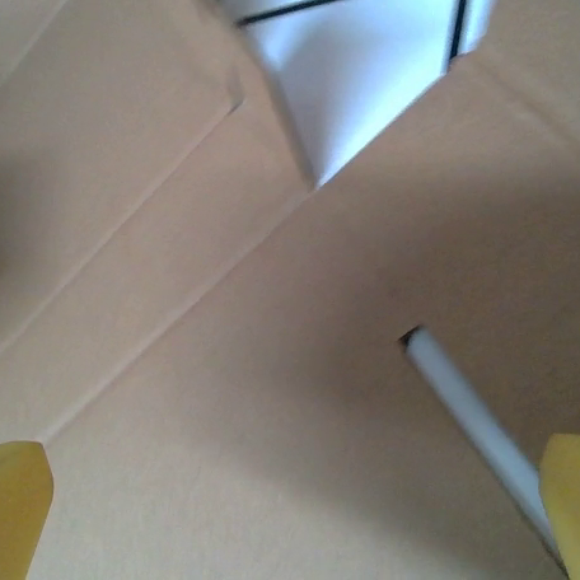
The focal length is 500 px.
Q: Would the centre of the photo get closer to the slit if the slit were nudged slightly leftward?
A: Yes
Q: Which way should the camera pan to push the slit further from the centre of the view, left or right?
A: Left
Q: If a horizontal line swept down the image from its top edge, which would it touch first, the slit or the V-shaped notch?
A: The V-shaped notch
